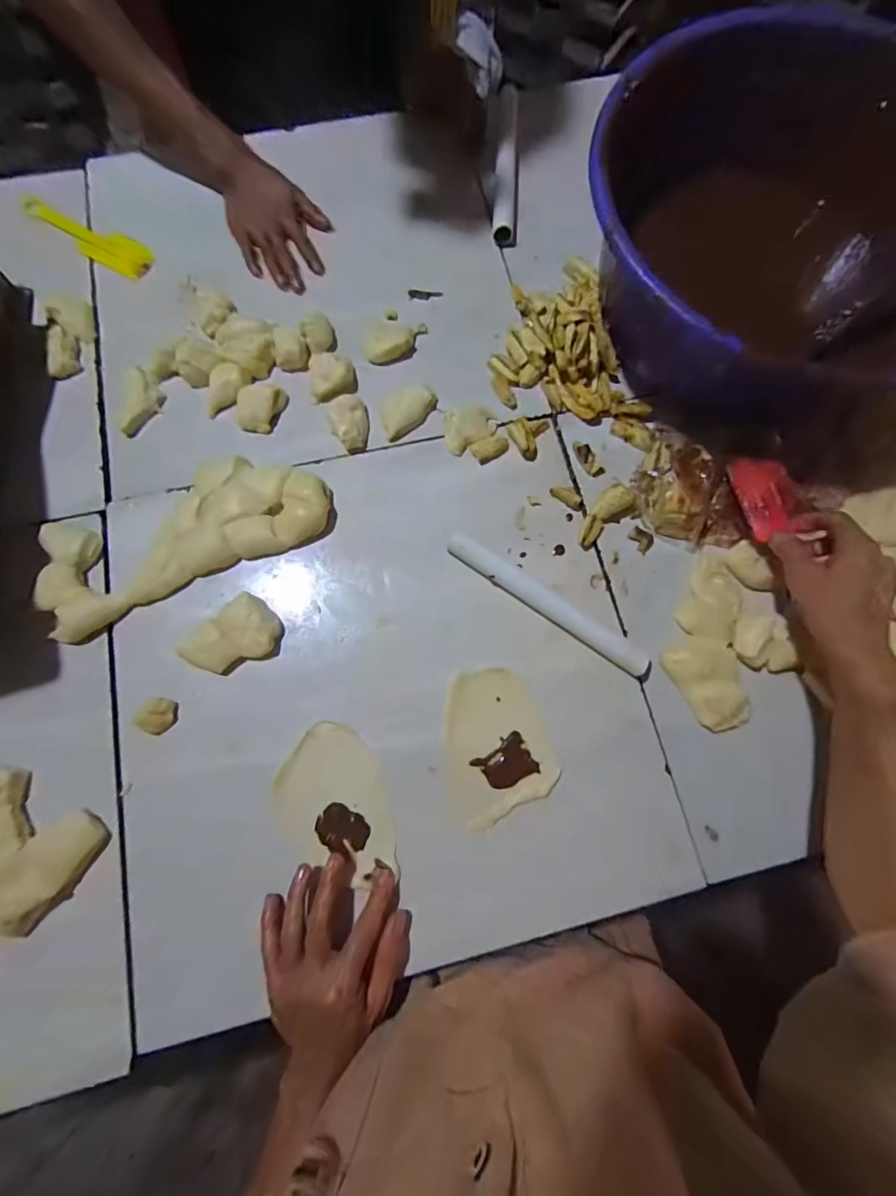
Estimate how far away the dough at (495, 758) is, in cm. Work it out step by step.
Endpoints: (464, 672), (515, 808)
Real size ≈ 13.8 cm
Apparent size = √((515 - 464)² + (808 - 672)²) = 145 px
Focal length ≈ 450 px
Depth = focal length × real size / apparent size = 450 × 13.8 / 145 = 42.8 cm
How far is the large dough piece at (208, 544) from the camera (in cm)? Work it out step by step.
Endpoints: (51, 609), (329, 488)
Real size ≈ 30.8 cm
Apparent size = √((329 - 51)² + (609 - 488)²) = 303 px
Depth = focal length × real size / apparent size = 450 × 30.8 / 303 = 45.7 cm
